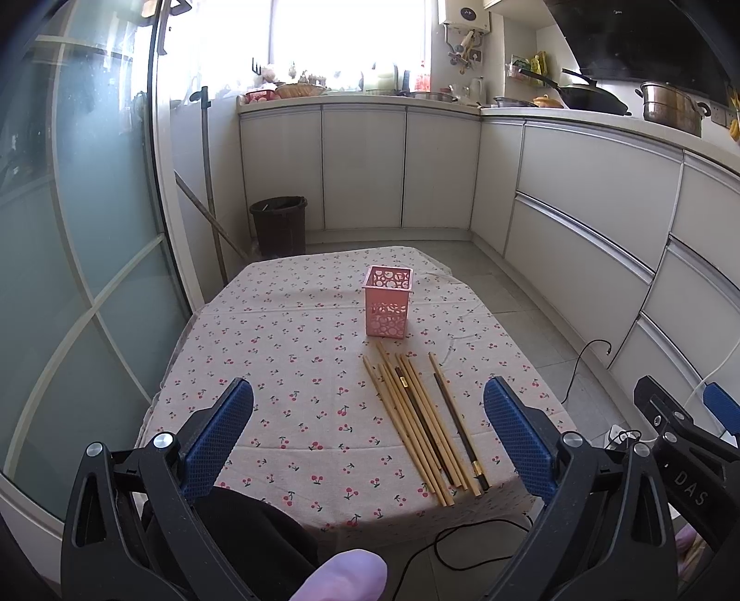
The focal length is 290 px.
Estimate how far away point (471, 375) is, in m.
0.417
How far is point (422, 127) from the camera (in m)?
1.186
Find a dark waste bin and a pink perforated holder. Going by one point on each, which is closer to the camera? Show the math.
Dark waste bin: at (278, 217), depth: about 108.8 cm
Pink perforated holder: at (391, 315), depth: about 46.4 cm
Comparison: 46.4 < 108.8
Closer: pink perforated holder
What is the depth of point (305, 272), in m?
0.681
